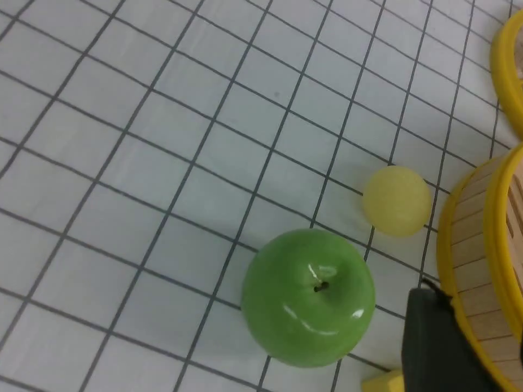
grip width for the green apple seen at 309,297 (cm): 7.5
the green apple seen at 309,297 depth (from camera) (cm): 26.3
